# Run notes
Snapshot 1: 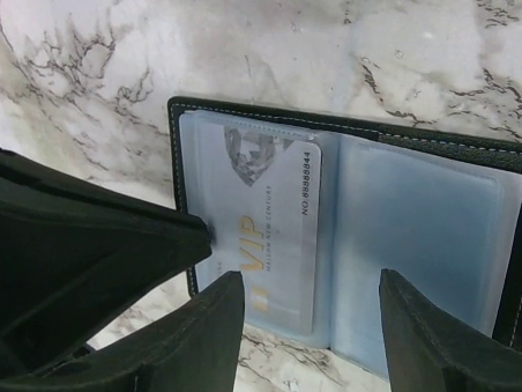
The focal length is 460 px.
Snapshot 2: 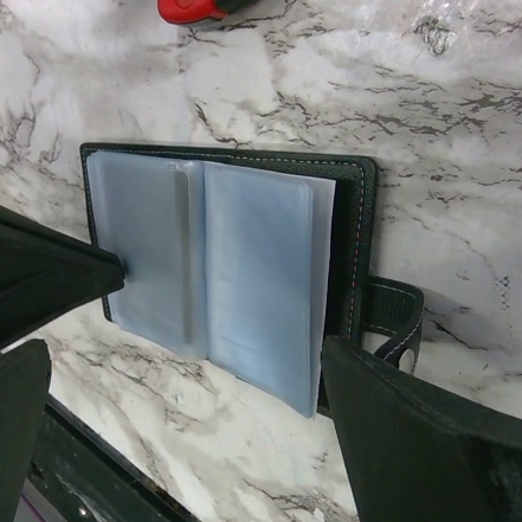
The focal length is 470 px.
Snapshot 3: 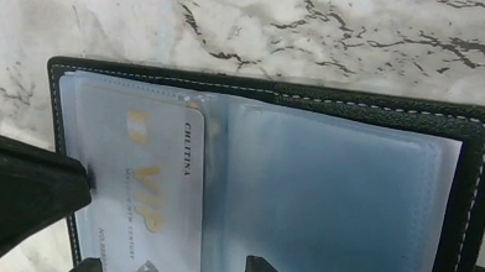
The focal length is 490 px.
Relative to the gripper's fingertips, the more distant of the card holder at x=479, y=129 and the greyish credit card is the card holder.
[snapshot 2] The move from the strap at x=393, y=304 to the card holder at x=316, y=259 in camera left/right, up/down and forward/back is 1 inch left, 1 inch up and 0 inches back.
